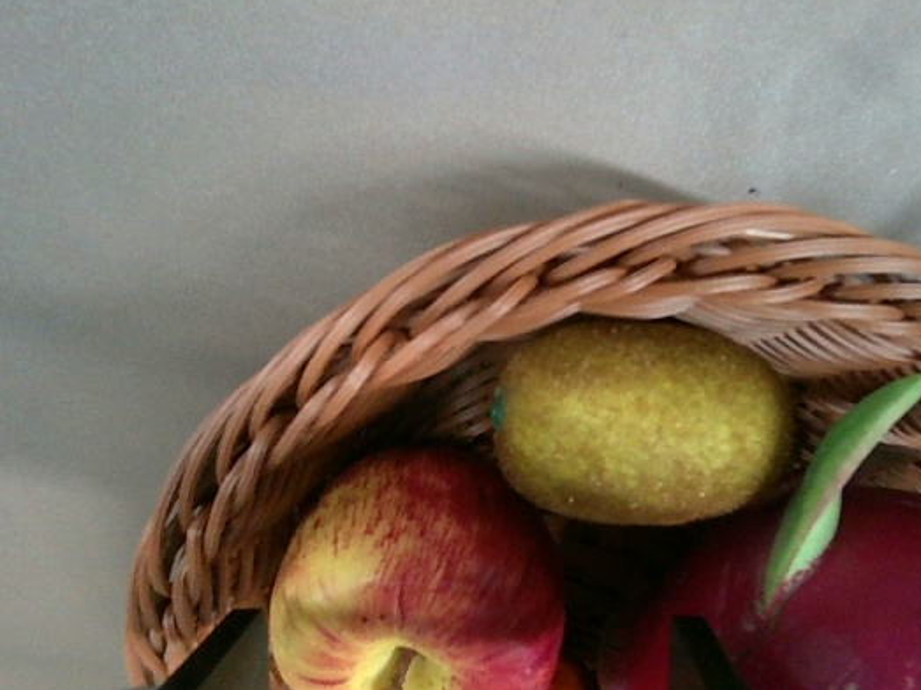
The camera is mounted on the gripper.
Question: If y coordinates were measured upward from the bottom edge of the photo, which of the apple seen at (414, 597) or the yellow-green kiwi seen at (641, 421) would have the larger y? Answer in JSON.
Answer: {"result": "the yellow-green kiwi"}

Question: Starting your eye at the yellow-green kiwi seen at (641, 421) in the image and moving it to the apple seen at (414, 597), does your gaze move right or left? Answer in JSON.
Answer: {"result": "left"}

